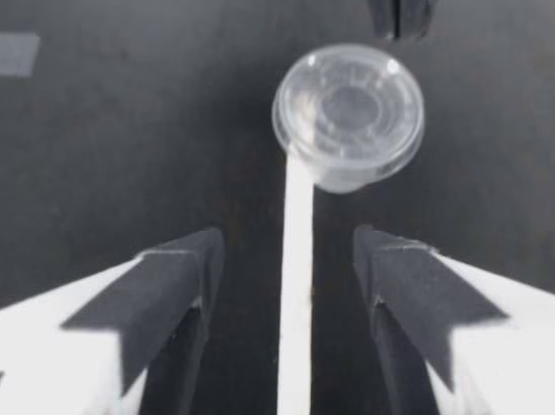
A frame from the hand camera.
(1) Find the depth of the surface at (207, 177). I need it in m. Format: JSON
Solution: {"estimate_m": 0.221}
(2) how far away is the surface at (100, 138) from the camera in this shot
I need it in m. Format: JSON
Solution: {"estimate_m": 0.227}
(3) Depth estimate for the surface at (236, 129), please. I need it in m. Format: JSON
Solution: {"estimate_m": 0.229}
(4) Tell me the distance from the viewpoint to the surface at (542, 274). I need it in m. Format: JSON
Solution: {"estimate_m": 0.207}
(5) What distance separates the surface at (105, 122) from the camera in m? Format: JSON
Solution: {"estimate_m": 0.230}
(6) Quick one: depth of the surface at (109, 74) in m? Format: JSON
Solution: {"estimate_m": 0.239}
